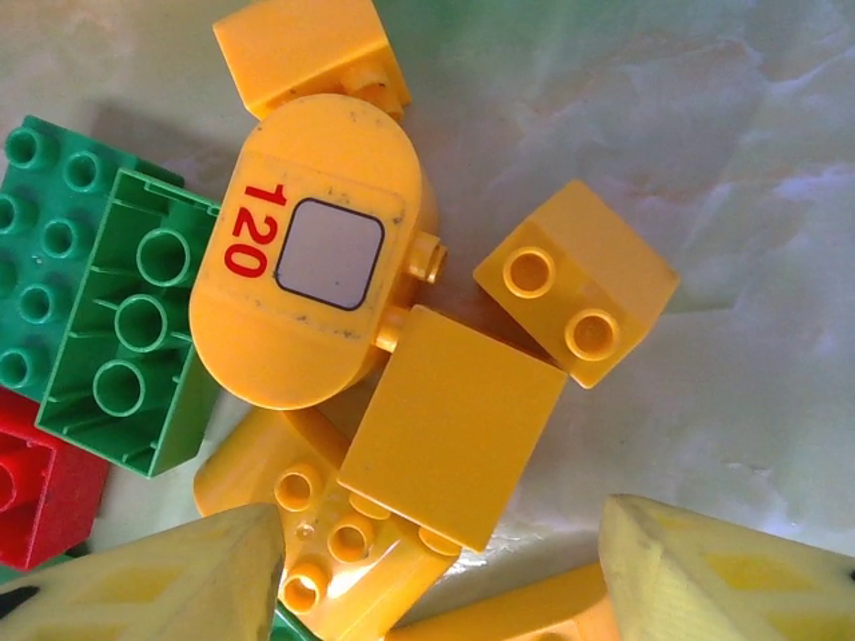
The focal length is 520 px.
If the green brick at column 60, row 172 slid into the yellow rectangular plastic brick at column 461, row 406, which way would the yellow rectangular plastic brick at column 461, row 406 get knocked from the camera's view, right or left? Return JSON.
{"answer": "right"}
Viewed from the camera, which direction does the yellow rectangular plastic brick at column 461, row 406 move if it trades places with the green brick at column 60, row 172: left or right? Return JSON.
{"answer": "left"}
